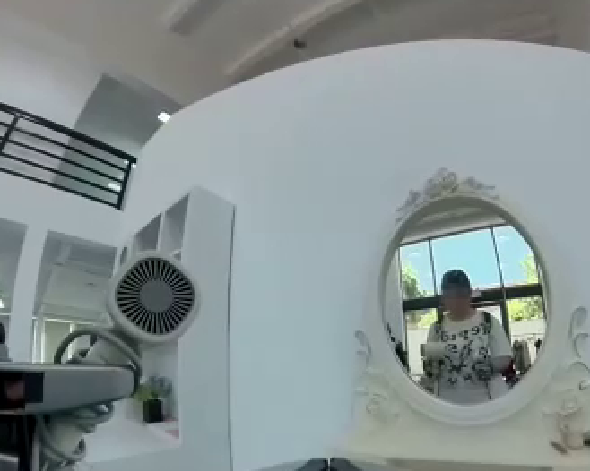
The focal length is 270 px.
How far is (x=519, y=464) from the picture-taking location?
30.0 cm

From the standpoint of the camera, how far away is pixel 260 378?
0.973 metres

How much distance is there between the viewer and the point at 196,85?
482.5cm

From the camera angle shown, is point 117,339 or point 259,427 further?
point 259,427

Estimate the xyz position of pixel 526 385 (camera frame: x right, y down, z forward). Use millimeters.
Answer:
(542, 313, 429)

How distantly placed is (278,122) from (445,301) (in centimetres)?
125.9

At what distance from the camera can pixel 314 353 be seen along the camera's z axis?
850 millimetres

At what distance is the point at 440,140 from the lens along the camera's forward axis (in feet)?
2.801

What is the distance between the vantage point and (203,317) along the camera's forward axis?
1.135m

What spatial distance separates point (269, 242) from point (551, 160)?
1.052 m

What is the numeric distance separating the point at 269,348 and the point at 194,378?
13.99 inches

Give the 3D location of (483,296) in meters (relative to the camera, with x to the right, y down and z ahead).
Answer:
(0.504, 0.137, 0.617)

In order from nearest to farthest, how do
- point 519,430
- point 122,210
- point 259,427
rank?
1. point 519,430
2. point 259,427
3. point 122,210

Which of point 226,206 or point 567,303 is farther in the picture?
point 226,206

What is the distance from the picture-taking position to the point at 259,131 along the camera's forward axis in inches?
63.86

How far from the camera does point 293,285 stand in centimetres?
102.0

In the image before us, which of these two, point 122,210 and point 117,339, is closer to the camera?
point 117,339

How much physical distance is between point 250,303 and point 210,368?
0.336 meters

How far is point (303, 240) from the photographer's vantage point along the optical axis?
1.065 m

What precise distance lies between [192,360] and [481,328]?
106.3 cm

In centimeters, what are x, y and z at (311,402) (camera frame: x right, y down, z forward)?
(4.6, 55.0, 78.5)

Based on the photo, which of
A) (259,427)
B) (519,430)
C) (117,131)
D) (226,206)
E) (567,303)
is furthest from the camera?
(117,131)

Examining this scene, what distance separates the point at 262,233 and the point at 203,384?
0.712m
